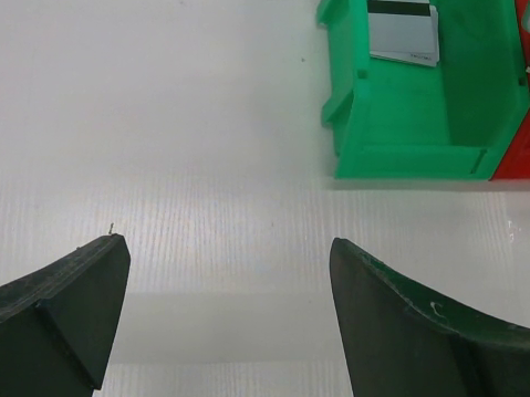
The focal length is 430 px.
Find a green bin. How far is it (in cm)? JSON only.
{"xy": [404, 119], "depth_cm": 35.1}
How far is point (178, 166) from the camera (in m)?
0.327
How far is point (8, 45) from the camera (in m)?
0.334
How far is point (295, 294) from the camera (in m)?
0.316
